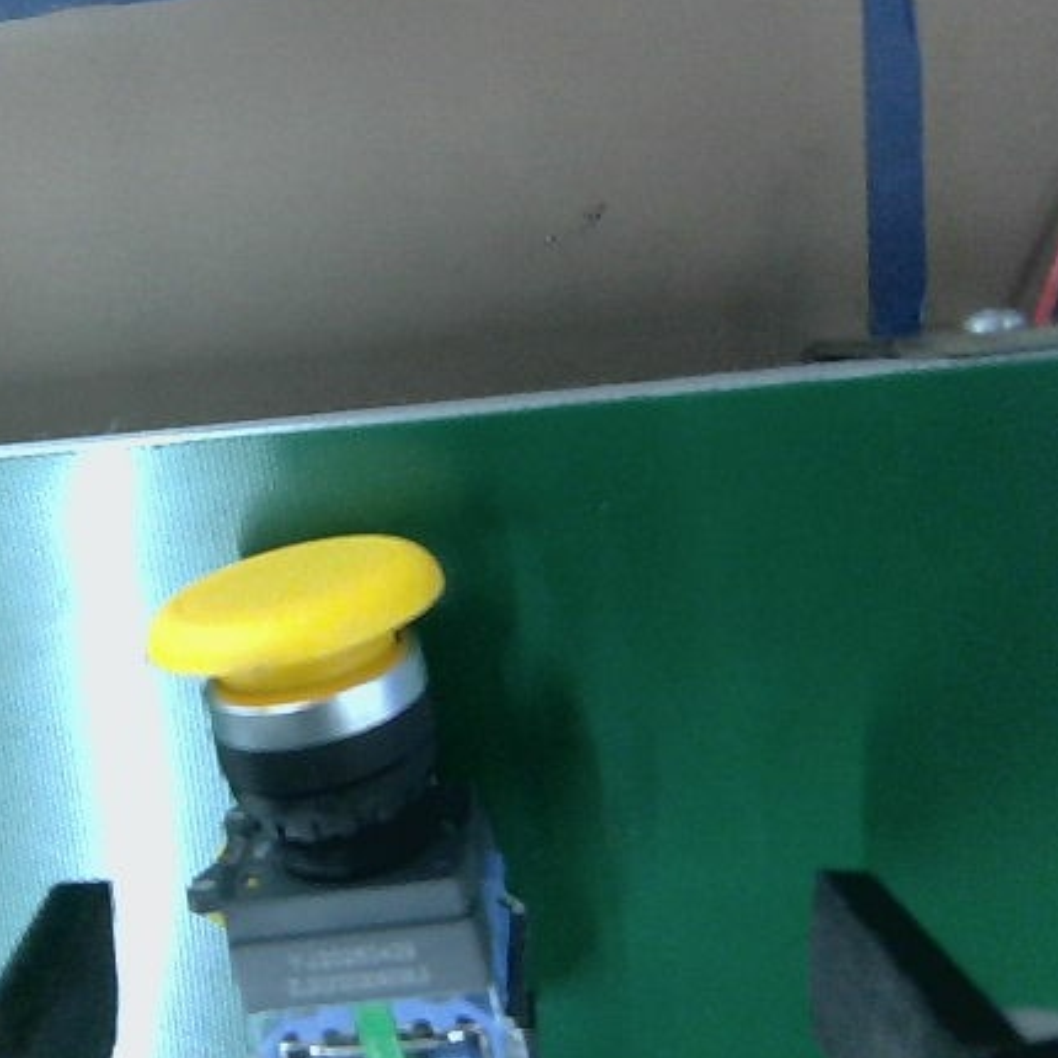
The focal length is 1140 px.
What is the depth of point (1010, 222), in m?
0.208
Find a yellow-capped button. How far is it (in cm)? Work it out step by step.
Position in the image: (294, 623)
Endpoints: (157, 663), (443, 582)
Size in pixels = sqrt((443 - 157)^2 + (663 - 582)^2) = 297 px
Physical size ≈ 3.9 cm
Depth = focal length * physical size / size in pixels = 1140 * 3.9 / 297 = 15.0 cm
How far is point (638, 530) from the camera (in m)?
0.159
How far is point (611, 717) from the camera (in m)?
0.163
